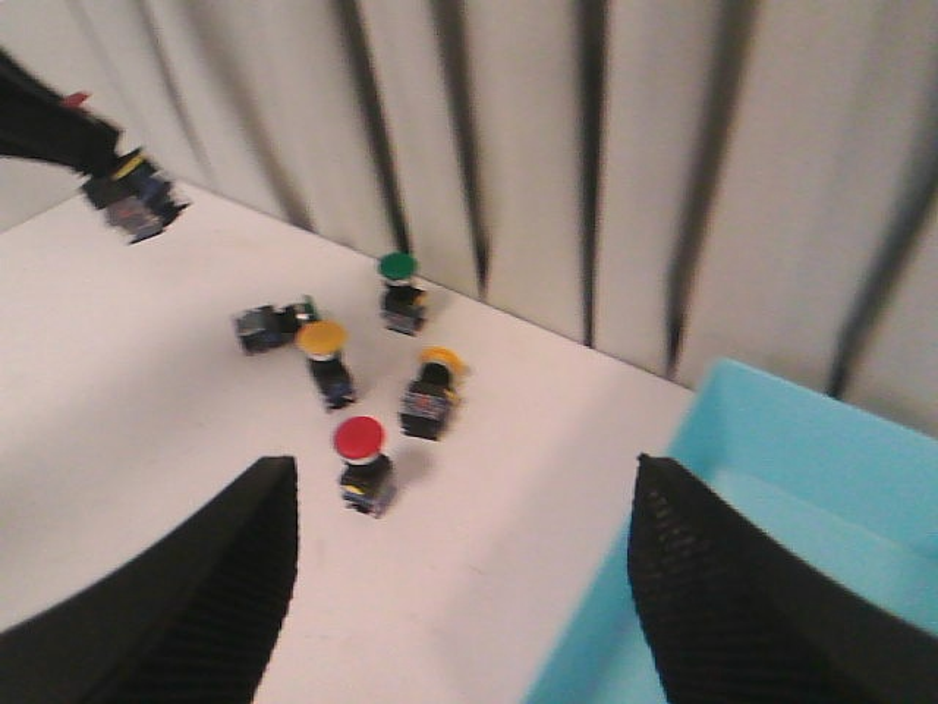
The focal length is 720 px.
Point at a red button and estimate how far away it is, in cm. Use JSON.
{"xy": [359, 436], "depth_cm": 51.9}
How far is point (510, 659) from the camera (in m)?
0.474
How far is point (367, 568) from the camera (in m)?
0.525
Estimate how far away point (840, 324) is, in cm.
51.6
